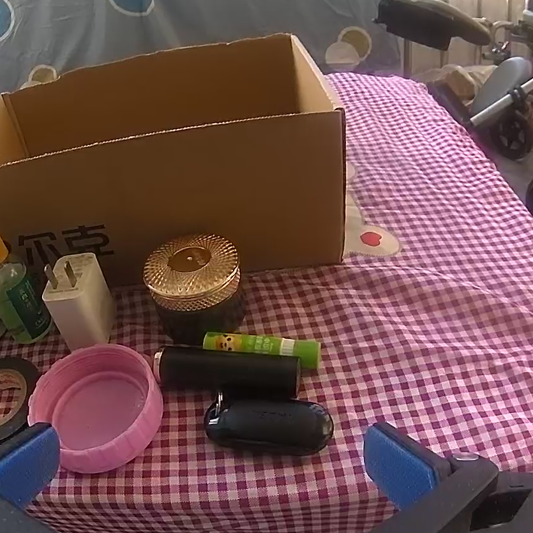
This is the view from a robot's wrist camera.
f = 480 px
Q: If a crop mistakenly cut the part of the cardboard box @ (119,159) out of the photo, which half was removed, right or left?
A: left
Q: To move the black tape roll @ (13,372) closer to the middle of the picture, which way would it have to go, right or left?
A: right
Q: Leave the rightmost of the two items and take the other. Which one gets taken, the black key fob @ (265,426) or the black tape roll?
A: the black tape roll
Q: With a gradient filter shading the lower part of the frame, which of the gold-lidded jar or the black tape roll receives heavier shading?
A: the black tape roll
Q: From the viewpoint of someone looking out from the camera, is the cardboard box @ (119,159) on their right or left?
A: left
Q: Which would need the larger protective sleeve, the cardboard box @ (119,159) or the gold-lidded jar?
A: the cardboard box
